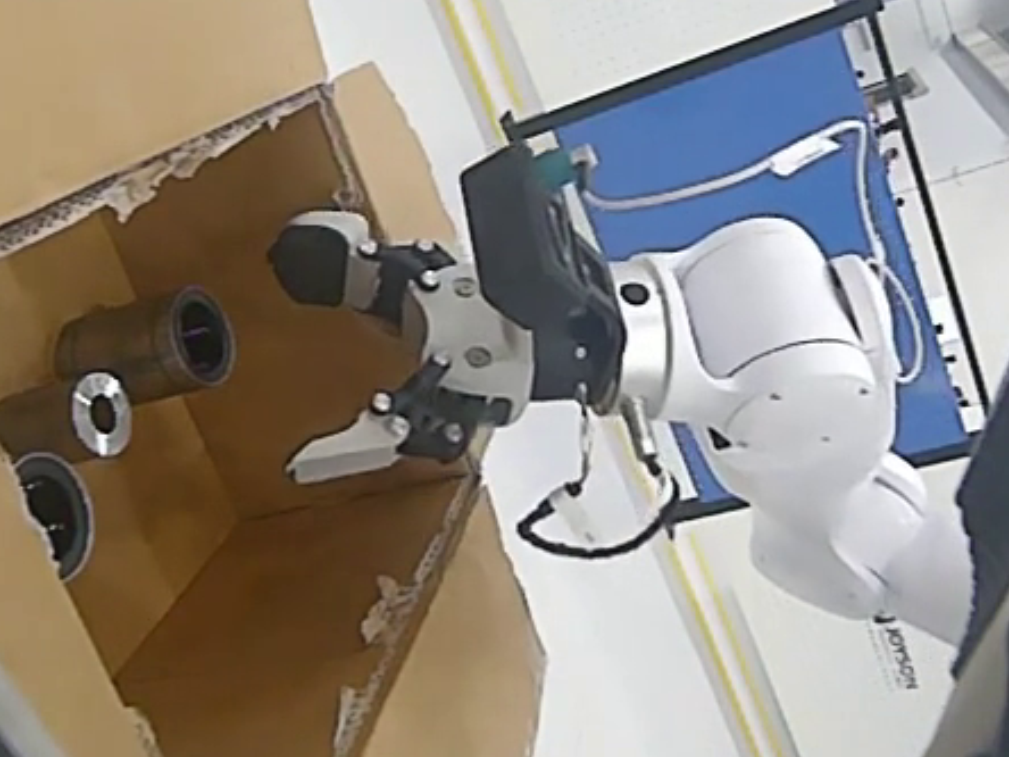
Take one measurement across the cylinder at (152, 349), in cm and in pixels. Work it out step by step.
Physical size ≈ 8.4 cm
Edge pixels: (58, 374), (230, 330)
Apparent size = √((230 − 58)² + (374 − 330)²) = 178 px
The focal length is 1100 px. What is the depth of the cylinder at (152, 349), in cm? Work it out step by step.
Distance = focal length × physical size / apparent size = 1100 × 8.4 / 178 = 51.9 cm
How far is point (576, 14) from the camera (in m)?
3.02
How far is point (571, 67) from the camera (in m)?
3.09
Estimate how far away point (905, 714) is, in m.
3.82
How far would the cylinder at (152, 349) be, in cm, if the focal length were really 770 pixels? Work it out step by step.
Distance = focal length × physical size / apparent size = 770 × 8.4 / 178 = 36.3 cm
